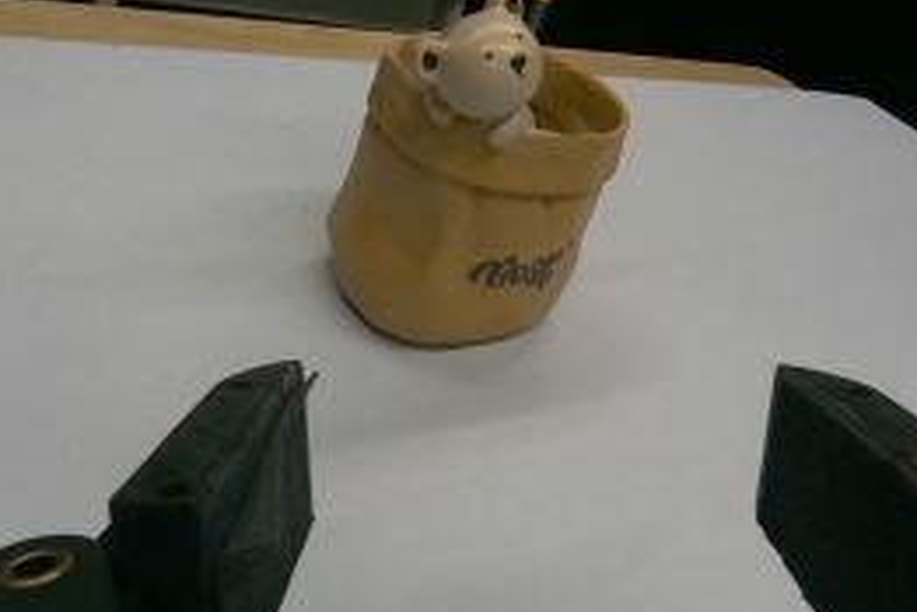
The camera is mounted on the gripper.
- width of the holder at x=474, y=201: 7 cm
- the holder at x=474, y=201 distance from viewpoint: 21 cm
